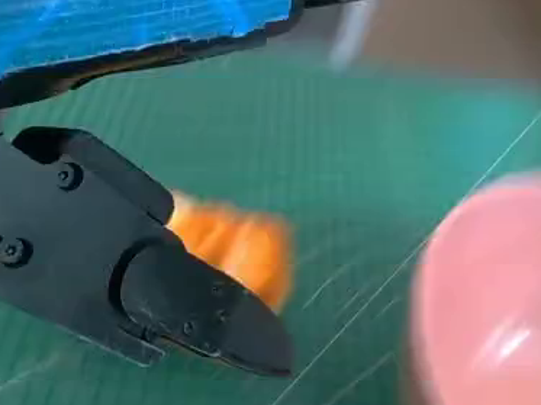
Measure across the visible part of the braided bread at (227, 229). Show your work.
True span ~ 8.4 cm
Endpoints: (174, 192), (292, 274)
Span in the image = sqrt((292 - 174)**2 + (274 - 192)**2) = 144 px
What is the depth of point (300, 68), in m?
0.439
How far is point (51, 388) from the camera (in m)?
0.244
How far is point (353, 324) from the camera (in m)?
0.291
